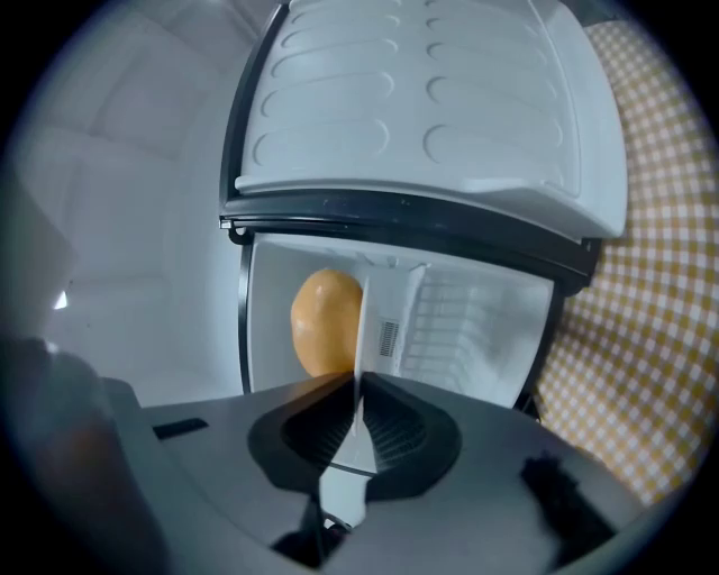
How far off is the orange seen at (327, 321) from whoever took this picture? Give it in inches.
4.5 in
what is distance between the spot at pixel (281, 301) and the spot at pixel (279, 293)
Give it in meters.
0.017 m
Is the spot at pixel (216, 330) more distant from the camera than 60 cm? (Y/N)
Y
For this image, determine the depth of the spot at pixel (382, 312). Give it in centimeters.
39.1 cm
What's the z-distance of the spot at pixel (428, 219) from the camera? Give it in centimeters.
12.5 cm
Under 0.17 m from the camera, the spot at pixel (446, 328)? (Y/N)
N
